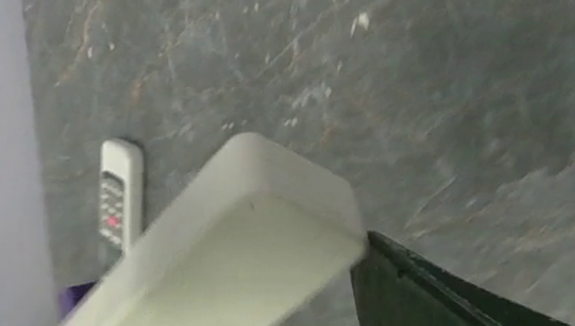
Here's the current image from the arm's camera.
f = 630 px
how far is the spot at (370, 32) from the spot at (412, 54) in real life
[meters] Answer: ~0.027 meters
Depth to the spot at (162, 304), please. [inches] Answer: ~5.8 inches
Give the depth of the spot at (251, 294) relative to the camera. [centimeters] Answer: ~14.7 centimeters
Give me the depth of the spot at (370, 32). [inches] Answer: ~12.4 inches
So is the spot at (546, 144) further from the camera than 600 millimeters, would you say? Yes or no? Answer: no
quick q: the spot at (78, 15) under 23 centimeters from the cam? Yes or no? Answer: no
